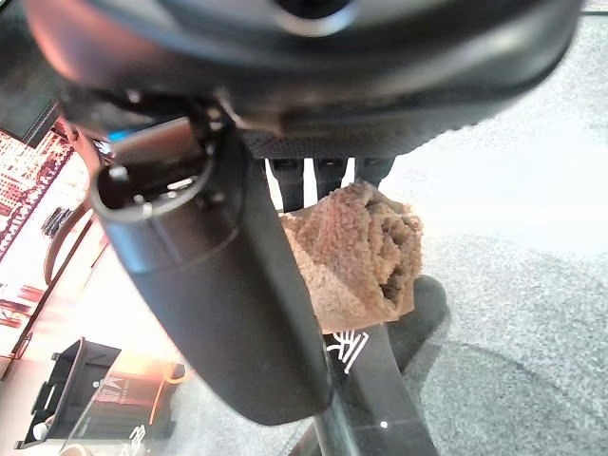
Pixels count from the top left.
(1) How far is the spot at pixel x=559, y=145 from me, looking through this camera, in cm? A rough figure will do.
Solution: 49cm.
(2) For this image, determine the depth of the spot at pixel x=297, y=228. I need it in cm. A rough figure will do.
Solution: 13cm.
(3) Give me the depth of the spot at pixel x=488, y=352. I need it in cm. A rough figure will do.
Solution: 41cm.
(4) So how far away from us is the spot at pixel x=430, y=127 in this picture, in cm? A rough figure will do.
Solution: 6cm.
